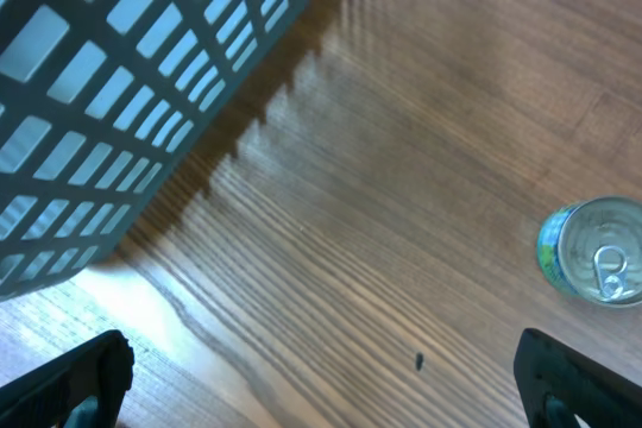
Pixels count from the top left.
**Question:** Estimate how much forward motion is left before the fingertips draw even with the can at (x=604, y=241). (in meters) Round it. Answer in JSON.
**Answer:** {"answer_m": 0.16}

